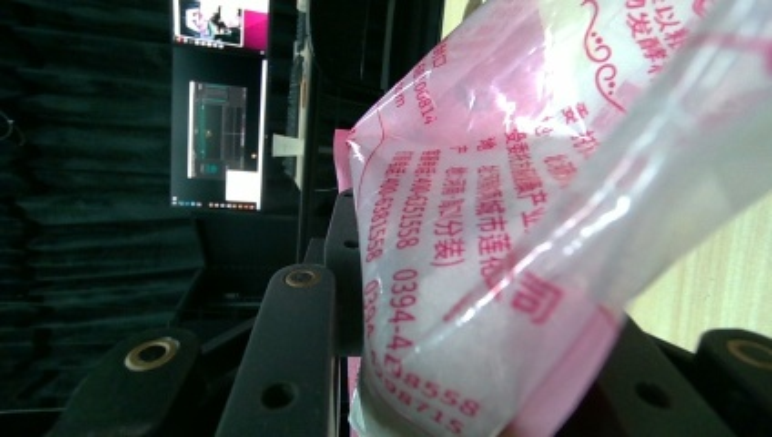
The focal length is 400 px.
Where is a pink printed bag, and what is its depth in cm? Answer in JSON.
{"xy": [508, 226], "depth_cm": 7.4}
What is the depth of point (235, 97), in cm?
172.5
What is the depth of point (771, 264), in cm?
17.5
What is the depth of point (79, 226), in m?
1.962
